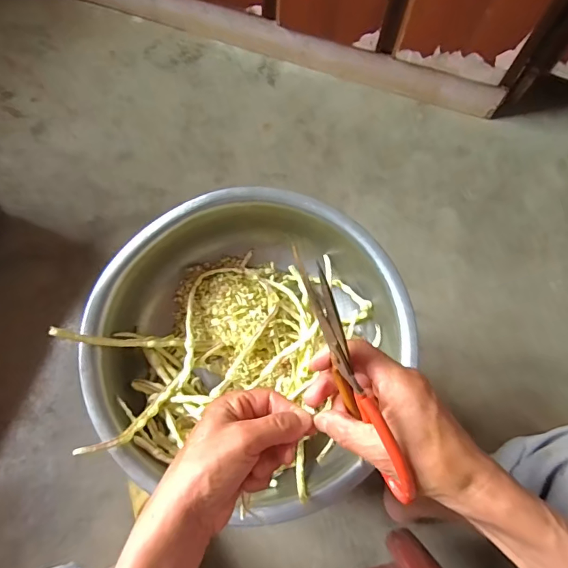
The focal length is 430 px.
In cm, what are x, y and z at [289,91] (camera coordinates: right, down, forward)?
(1.3, -50.0, 113.1)

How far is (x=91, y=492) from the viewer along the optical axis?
0.790 metres

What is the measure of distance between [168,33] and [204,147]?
40.5 cm

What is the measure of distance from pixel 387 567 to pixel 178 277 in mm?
495

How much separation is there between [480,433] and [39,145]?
1188 millimetres

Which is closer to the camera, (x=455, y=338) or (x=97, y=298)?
(x=97, y=298)

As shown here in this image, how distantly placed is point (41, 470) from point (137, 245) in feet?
1.800

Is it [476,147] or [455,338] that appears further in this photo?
[476,147]

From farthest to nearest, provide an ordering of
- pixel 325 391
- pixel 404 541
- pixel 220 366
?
1. pixel 404 541
2. pixel 220 366
3. pixel 325 391

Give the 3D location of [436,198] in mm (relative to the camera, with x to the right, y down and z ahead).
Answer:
(360, -202, 1026)

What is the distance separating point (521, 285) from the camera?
3.114ft

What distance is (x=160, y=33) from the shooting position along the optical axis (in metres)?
1.201

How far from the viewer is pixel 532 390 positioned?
878mm

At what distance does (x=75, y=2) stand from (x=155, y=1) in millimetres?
311

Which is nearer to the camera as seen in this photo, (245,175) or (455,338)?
(455,338)

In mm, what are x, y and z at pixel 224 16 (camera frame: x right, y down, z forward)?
(-151, -685, 1114)

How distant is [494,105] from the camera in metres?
1.069

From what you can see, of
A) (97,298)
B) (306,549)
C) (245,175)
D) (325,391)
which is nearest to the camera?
(325,391)

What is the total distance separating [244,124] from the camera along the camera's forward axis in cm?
108.8

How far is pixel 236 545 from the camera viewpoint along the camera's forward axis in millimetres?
750

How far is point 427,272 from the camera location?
0.967 meters

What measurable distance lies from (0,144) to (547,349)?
1341 mm

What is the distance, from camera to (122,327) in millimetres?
502
